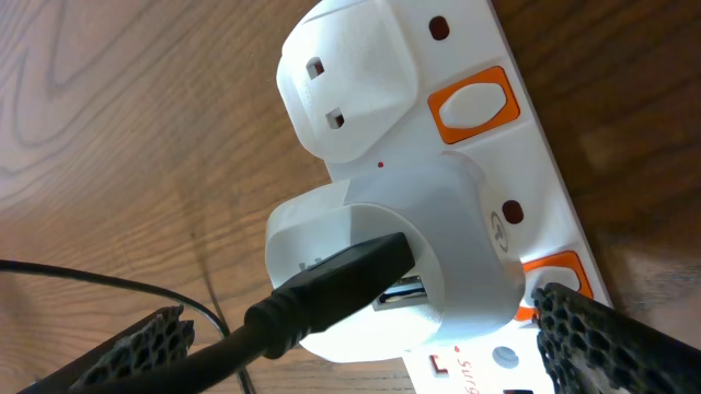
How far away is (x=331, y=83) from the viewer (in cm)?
11.4

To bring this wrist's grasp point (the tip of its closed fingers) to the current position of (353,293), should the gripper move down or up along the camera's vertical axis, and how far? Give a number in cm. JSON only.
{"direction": "up", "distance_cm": 1.9}

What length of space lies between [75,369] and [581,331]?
0.10 metres

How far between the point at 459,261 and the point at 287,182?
0.11m

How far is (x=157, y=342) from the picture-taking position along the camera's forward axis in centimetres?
8.6

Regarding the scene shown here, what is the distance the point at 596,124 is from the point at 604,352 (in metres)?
0.07

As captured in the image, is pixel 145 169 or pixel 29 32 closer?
pixel 145 169

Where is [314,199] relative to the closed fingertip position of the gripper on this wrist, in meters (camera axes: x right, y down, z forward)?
(-0.008, -0.034, 0.000)

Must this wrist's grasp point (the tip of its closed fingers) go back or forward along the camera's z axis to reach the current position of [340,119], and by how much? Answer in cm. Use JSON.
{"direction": "forward", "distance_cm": 2.4}

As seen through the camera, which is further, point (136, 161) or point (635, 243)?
point (136, 161)

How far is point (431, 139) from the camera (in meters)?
0.10

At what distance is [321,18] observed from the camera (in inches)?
4.36

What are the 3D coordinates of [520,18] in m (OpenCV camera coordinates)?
(0.053, -0.054, 0.108)

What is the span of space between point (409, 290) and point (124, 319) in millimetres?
303

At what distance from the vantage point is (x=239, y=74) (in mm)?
171

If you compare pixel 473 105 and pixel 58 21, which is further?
pixel 58 21

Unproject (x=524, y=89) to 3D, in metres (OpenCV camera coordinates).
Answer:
(0.051, -0.030, 0.101)

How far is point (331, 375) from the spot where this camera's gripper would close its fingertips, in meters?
0.11

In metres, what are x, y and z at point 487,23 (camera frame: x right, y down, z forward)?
(0.038, -0.047, 0.096)

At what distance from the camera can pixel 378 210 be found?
7.9 centimetres

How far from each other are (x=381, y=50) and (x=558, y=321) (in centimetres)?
8.3

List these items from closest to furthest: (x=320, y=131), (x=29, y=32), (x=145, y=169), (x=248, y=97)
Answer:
(x=320, y=131)
(x=248, y=97)
(x=145, y=169)
(x=29, y=32)

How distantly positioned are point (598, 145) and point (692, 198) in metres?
0.03

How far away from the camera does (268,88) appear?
16.3 centimetres

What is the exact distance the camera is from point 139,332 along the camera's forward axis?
79mm

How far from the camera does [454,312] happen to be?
76 millimetres

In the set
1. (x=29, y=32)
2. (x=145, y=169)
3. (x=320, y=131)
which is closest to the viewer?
(x=320, y=131)
